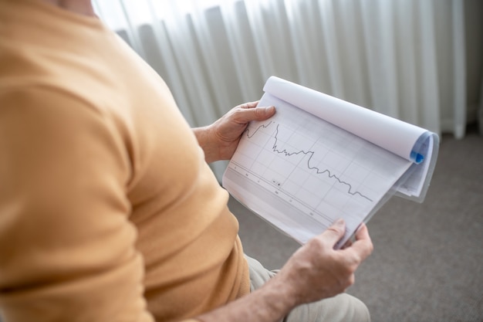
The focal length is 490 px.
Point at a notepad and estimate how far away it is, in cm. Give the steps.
Location: (325, 161)
Edges: (228, 164), (435, 160)
Span in pixels = sqrt((435 - 228)**2 + (164 - 160)**2) = 207 px
Actual span ~ 26.4 cm
Distance = focal length * actual span / span in pixels = 490 * 26.4 / 207 = 62.5 cm
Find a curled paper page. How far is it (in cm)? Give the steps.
Location: (352, 118)
Edges: (266, 83), (423, 152)
Span in pixels = sqrt((423 - 266)**2 + (152 - 83)**2) = 171 px
Actual span ~ 22.0 cm
Distance = focal length * actual span / span in pixels = 490 * 22.0 / 171 = 63.0 cm
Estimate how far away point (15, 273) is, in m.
0.403
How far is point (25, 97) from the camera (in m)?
0.403
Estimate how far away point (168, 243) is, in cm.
52.7
